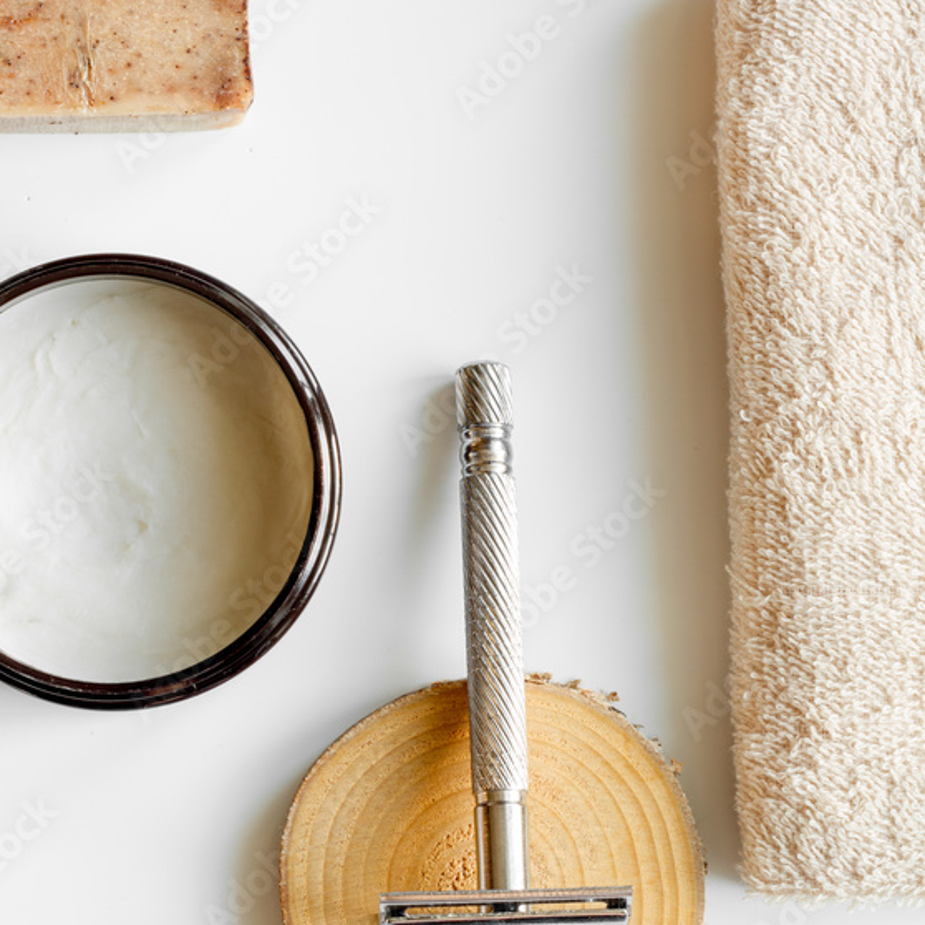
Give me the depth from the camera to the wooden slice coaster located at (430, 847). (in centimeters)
29.5 cm

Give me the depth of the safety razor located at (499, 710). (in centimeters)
28.3 cm

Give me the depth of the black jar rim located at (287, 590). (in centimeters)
27.9 cm

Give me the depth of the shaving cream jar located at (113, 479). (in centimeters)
29.3 cm

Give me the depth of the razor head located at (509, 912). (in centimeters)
27.3 cm

